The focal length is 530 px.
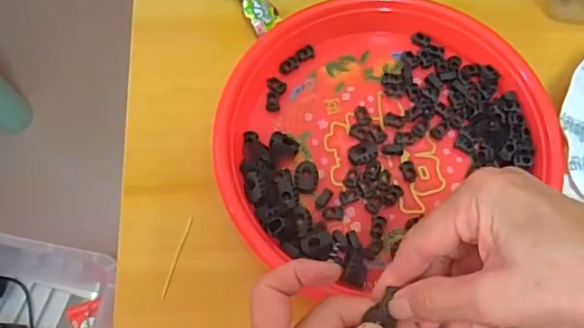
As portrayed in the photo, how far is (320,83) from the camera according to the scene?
418 mm

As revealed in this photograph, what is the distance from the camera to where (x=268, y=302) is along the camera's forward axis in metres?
0.262

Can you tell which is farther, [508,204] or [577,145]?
[577,145]

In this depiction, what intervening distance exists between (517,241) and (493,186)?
27 millimetres

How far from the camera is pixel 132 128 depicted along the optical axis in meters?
0.404

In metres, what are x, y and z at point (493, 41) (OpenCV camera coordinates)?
(0.155, -0.093, 0.405)

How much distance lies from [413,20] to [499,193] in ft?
0.782

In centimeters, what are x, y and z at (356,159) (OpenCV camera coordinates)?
(4.7, -0.2, 38.1)

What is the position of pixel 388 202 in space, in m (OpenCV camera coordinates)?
(0.070, 0.028, 0.376)

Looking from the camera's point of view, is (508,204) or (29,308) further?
(29,308)

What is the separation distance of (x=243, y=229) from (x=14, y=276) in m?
0.456

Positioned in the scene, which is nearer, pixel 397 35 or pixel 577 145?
pixel 577 145

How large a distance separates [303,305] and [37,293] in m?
0.494

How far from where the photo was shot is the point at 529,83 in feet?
1.275

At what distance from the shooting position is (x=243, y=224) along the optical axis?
1.152 feet

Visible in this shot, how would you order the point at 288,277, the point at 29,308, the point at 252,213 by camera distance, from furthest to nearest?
the point at 29,308 > the point at 252,213 > the point at 288,277

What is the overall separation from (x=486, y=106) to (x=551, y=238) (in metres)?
0.206

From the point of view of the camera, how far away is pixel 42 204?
47.82 inches

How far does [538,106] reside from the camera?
38.3 centimetres

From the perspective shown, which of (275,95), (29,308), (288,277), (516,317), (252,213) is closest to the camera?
(516,317)

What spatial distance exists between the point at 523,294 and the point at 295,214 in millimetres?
186

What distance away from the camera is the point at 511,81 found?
40.0cm

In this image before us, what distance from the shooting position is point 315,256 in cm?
34.7
